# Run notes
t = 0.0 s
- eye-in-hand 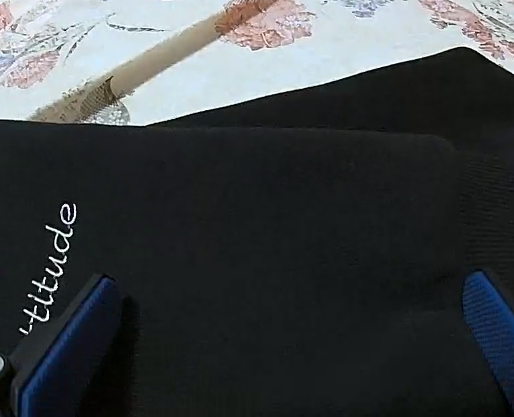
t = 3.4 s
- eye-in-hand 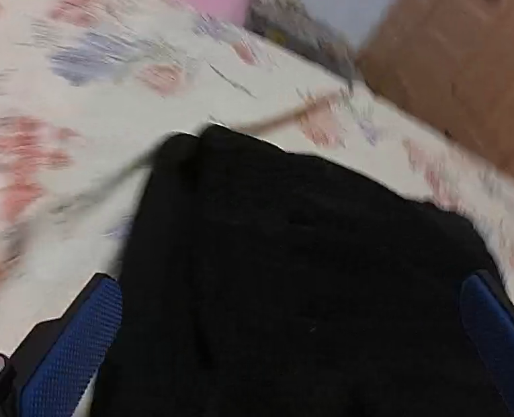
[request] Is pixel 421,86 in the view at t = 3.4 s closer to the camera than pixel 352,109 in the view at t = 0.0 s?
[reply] no
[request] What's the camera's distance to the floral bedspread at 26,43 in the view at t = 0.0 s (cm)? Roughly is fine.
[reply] approximately 32 centimetres
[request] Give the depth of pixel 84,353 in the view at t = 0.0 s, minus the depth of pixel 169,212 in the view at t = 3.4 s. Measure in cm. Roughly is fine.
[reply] -15 centimetres
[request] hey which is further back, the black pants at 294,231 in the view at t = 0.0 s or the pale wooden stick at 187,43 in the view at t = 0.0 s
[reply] the pale wooden stick
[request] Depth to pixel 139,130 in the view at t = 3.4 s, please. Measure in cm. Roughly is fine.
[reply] approximately 32 centimetres
